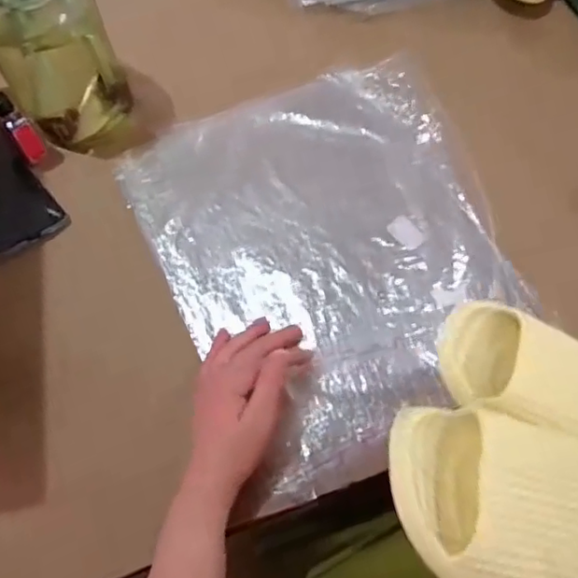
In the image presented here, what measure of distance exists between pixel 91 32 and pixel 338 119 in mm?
265

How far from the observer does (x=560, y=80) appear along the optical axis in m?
0.703

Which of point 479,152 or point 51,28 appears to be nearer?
point 51,28

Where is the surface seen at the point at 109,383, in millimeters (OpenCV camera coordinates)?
(-164, 86, 563)

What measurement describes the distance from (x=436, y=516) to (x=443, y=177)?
0.368 meters

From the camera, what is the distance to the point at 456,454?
0.375m

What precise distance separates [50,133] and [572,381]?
0.554m

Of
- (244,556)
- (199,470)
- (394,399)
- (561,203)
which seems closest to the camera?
(199,470)

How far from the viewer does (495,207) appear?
769 mm

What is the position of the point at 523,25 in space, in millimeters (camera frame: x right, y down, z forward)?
(304, -341, 735)

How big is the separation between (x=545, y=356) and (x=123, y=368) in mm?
374

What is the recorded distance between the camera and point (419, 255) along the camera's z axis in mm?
582

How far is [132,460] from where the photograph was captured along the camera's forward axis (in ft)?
1.804

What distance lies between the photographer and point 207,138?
0.651m

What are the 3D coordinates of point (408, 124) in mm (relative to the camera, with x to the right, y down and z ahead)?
(131, -180, 634)

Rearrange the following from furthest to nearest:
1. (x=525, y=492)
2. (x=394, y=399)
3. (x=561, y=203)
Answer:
(x=561, y=203) > (x=394, y=399) > (x=525, y=492)

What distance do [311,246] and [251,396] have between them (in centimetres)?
18.1

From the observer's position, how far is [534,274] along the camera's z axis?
756 mm

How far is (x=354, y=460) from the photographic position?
51.7 cm

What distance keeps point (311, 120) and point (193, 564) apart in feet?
1.465

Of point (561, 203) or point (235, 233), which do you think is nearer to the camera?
point (235, 233)

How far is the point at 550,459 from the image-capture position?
358 millimetres

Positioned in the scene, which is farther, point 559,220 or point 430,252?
point 559,220
